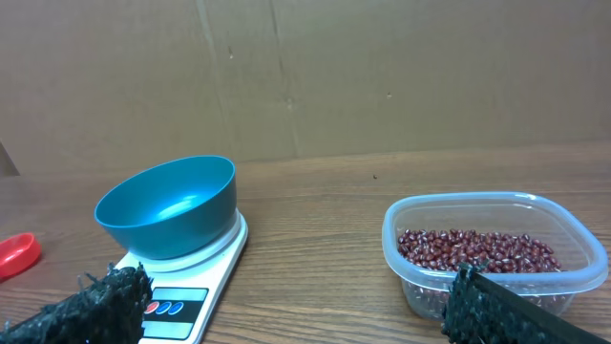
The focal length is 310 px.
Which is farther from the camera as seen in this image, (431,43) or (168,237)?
(431,43)

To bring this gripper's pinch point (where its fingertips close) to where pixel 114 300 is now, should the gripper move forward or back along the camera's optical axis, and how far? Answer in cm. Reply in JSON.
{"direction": "back", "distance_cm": 1.8}

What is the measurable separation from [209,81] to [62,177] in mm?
498

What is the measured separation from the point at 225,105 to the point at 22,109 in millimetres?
537

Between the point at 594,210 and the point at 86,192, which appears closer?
the point at 594,210

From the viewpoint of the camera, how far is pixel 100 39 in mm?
630

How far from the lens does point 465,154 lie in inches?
21.62

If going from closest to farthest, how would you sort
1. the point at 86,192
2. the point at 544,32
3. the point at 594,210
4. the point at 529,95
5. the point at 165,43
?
the point at 594,210 < the point at 544,32 < the point at 529,95 < the point at 165,43 < the point at 86,192

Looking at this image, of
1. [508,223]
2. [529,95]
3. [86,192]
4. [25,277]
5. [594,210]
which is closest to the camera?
[508,223]

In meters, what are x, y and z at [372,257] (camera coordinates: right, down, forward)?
(0.081, 0.101, 0.359)

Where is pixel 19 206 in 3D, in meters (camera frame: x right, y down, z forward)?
(-0.607, 0.078, 0.657)

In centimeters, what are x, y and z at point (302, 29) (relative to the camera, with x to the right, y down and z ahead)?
(-0.2, -25.0, 54.8)

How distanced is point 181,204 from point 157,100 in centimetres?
32.5

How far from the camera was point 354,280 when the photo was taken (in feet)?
1.089

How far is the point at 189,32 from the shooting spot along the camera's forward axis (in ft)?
1.934

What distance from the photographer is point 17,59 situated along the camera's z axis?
69.1 centimetres

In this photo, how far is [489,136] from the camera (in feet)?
1.825

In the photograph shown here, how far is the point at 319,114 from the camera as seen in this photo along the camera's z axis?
60.7 centimetres

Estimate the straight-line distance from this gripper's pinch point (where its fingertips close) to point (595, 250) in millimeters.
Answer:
254

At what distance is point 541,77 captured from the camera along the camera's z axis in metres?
0.502

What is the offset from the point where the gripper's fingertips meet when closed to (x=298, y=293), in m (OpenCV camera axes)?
(-0.005, 0.096, 0.233)

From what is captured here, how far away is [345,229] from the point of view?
0.413m

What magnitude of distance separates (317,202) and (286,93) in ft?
0.777

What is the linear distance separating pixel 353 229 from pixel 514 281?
0.691 feet

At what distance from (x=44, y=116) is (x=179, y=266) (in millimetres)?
675

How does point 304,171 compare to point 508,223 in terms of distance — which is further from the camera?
point 304,171

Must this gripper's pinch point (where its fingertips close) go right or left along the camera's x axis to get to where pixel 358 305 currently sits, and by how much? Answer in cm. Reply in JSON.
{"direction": "right", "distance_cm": 5.5}
